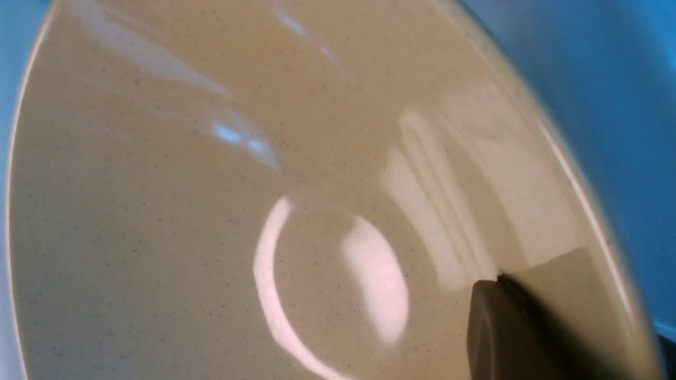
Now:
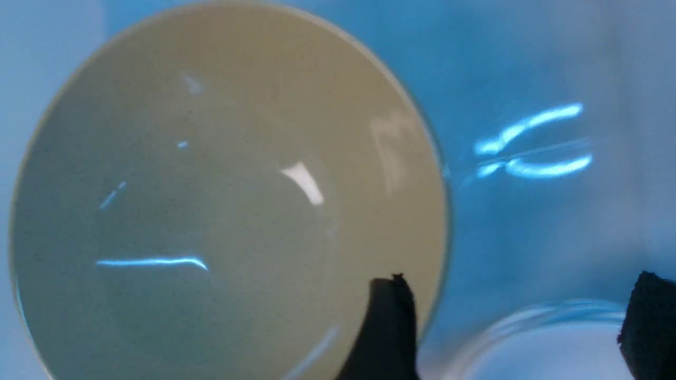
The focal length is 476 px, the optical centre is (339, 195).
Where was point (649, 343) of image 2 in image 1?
on the gripper
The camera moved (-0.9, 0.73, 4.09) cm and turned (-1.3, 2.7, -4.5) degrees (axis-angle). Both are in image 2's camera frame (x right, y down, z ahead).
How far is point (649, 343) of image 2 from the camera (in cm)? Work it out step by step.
Same point in image 1: it moves with the camera, so can't triangulate
Estimated depth ≈ 9.6 cm
